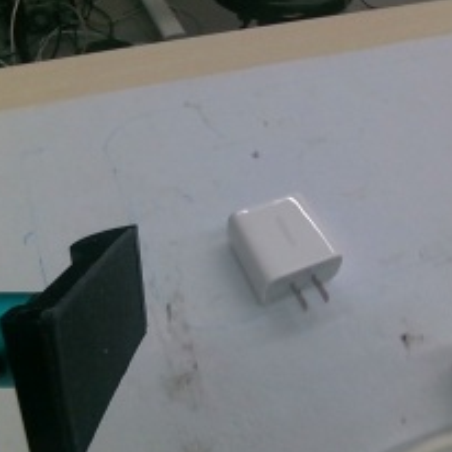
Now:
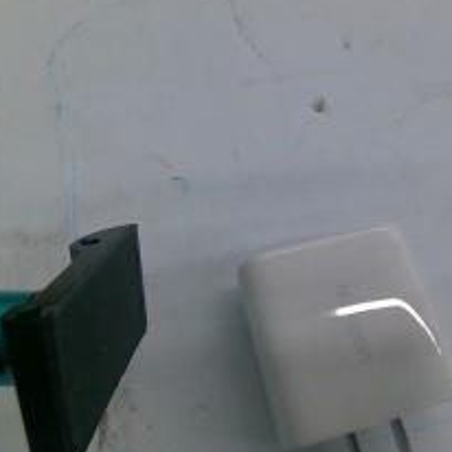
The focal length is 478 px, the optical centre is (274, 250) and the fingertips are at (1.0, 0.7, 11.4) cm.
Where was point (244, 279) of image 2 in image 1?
[231, 225]
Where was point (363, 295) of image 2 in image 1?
[289, 224]
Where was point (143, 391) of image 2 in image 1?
[186, 293]
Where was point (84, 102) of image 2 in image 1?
[128, 166]
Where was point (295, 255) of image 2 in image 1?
[254, 211]
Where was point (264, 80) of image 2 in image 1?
[223, 145]
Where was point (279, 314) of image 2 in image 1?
[252, 234]
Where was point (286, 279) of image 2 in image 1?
[252, 220]
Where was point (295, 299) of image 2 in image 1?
[258, 227]
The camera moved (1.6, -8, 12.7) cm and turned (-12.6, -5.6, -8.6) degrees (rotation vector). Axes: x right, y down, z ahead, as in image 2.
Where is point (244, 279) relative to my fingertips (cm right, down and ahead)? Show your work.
Match in image 1: (231, 225)
Lens distortion: small
Corrected for the turn = (231, 225) rotated by (12.6, 5.6, 8.6) degrees = (290, 114)
Shift in y = 114 - 279 = -165 px
Pixels from centre = 114 - 250 = -136 px
Depth = (focal length * move down - pixels from centre * move ahead) / shift = (478 * (-8) - (-136) * 12.7) / (-165) = (-3824 - (-1727.2)) / (-165) = -2096.8 / (-165) = 12.7 cm
Right of the camera = (x - centre x) * depth / focal length = (244 - 274) * 12.7 / 478 = -0.8 cm
Down from the camera = (y - centre y) * depth / focal length = (279 - 250) * 12.7 / 478 = 0.8 cm
From the fingertips = (right, down, depth) - fingertips = (-0.8, 0.8, 12.7) - (1.0, 0.7, 11.4) = (-1.8, 0.1, 1.3) cm
Between the fingers? maybe
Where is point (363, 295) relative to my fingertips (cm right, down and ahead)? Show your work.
Match in image 1: (289, 224)
Lens distortion: small
Corrected for the turn = (289, 224) rotated by (12.6, 5.6, 8.6) degrees = (350, 121)
Shift in y = 121 - 295 = -174 px
Pixels from centre = 121 - 250 = -129 px
Depth = (focal length * move down - pixels from centre * move ahead) / shift = (478 * (-8) - (-129) * 12.7) / (-174) = (-3824 - (-1638.3)) / (-174) = -2185.7 / (-174) = 12.6 cm
Right of the camera = (x - centre x) * depth / focal length = (363 - 274) * 12.6 / 478 = 2.3 cm
Down from the camera = (y - centre y) * depth / focal length = (295 - 250) * 12.6 / 478 = 1.2 cm
From the fingertips = (right, down, depth) - fingertips = (2.3, 1.2, 12.6) - (1.0, 0.7, 11.4) = (1.3, 0.5, 1.2) cm
Between the fingers? maybe
